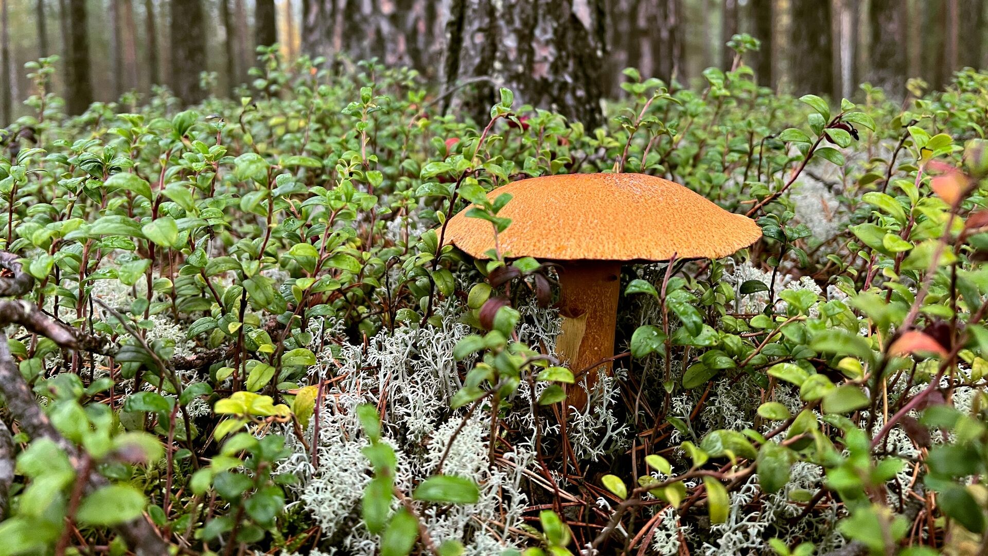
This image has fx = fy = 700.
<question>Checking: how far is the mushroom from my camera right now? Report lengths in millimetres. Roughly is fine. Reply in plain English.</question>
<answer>About 214mm from the camera.</answer>
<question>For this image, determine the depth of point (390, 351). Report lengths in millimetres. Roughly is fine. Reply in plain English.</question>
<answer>It's about 264mm away.</answer>
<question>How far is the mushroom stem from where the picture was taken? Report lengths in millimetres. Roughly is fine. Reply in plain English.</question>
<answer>Approximately 263mm.</answer>
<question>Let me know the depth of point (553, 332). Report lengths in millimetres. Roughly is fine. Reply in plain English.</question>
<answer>The depth is 273mm.</answer>
